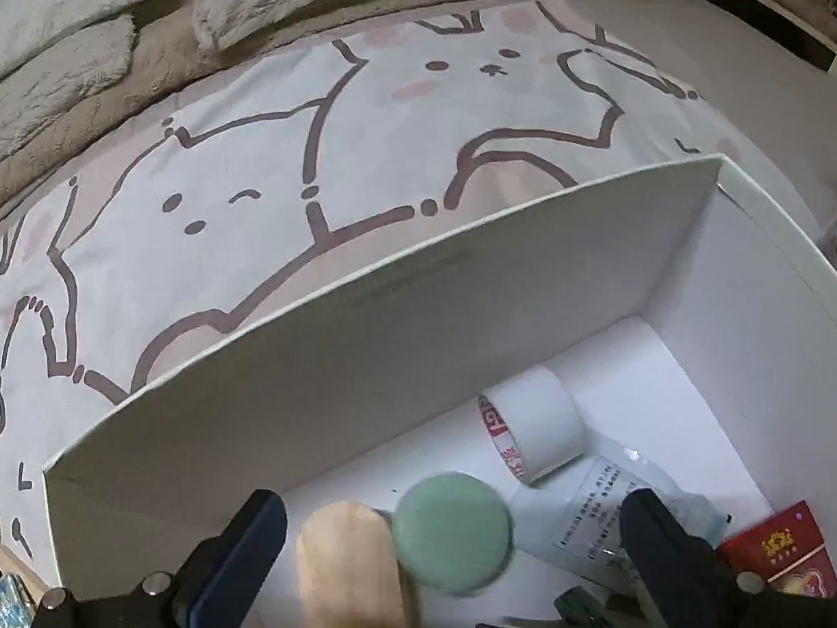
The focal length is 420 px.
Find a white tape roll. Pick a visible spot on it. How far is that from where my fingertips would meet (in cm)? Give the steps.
Where the fingertips would meet: pixel (448, 486), depth ≈ 13.1 cm
White tape roll: pixel (533, 431), depth ≈ 15.3 cm
Forward = object depth − fingertip depth = 15.3 − 13.1 = 2.2 cm
Right of the fingertips ≈ 3.1 cm
Down from the fingertips ≈ -1.4 cm
Distance = √(forward² + right² + down²) = √(2.2² + 3.1² + (-1.4)²) = 4.1 cm
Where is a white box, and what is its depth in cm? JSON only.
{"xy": [331, 346], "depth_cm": 11.2}
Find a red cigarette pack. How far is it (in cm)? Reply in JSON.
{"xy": [790, 551], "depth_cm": 12.8}
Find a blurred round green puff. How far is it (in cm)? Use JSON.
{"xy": [454, 534], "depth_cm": 16.5}
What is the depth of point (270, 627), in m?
0.16
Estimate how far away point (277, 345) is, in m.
0.10
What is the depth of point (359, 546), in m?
0.15
